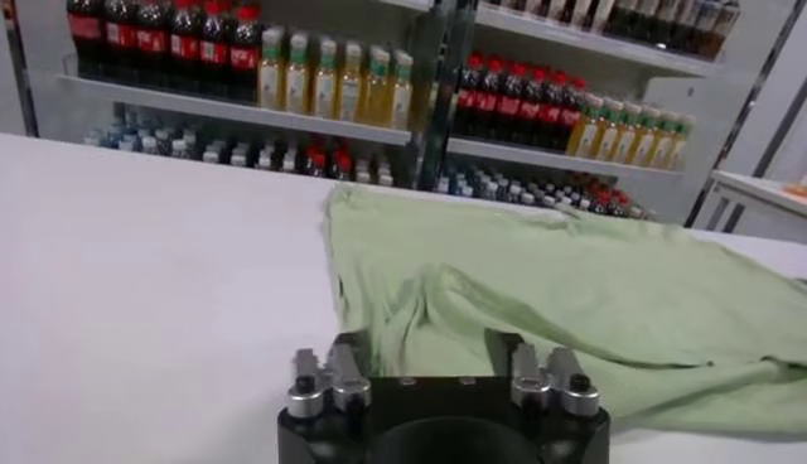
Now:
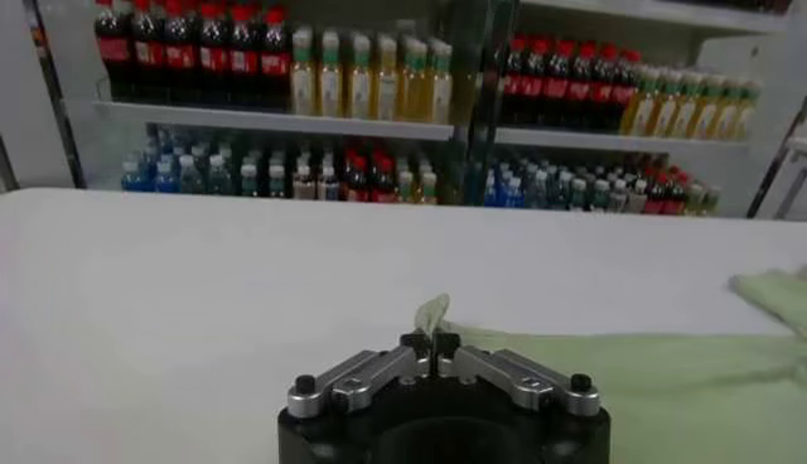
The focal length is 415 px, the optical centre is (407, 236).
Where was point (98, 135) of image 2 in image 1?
[61, 109]
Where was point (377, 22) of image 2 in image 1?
[348, 30]
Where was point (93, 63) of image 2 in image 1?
[62, 39]
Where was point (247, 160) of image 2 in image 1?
[210, 148]
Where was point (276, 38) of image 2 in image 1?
[246, 34]
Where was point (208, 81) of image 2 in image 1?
[177, 67]
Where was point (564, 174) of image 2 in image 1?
[514, 188]
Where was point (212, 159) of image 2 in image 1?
[175, 143]
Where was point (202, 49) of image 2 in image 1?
[172, 36]
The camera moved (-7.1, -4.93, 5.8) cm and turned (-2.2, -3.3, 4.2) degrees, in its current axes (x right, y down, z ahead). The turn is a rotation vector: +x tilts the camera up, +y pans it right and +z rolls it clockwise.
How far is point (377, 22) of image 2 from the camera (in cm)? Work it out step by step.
In image 1: (348, 30)
Lens distortion: small
With the camera's turn undone = (348, 30) rotated by (2.2, 3.3, -4.2) degrees = (356, 16)
Disparity in x = 356 - 377 = -21 px
Pixels from centre = 356 - 407 = -51 px
Depth = (focal length * move right - pixels from centre * move ahead) / disparity = (415 * (-7.1) - (-51) * 5.8) / (-21) = (-2946.5 - (-295.8)) / (-21) = -2650.7 / (-21) = 126.2 cm
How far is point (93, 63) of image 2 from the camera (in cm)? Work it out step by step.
In image 1: (62, 39)
Lens distortion: small
With the camera's turn undone = (62, 39) rotated by (2.2, 3.3, -4.2) degrees = (82, 53)
Disparity in x = 82 - 93 = -11 px
Pixels from centre = 82 - 407 = -325 px
Depth = (focal length * move right - pixels from centre * move ahead) / disparity = (415 * (-7.1) - (-325) * 5.8) / (-11) = (-2946.5 - (-1885)) / (-11) = -1061.5 / (-11) = 96.5 cm
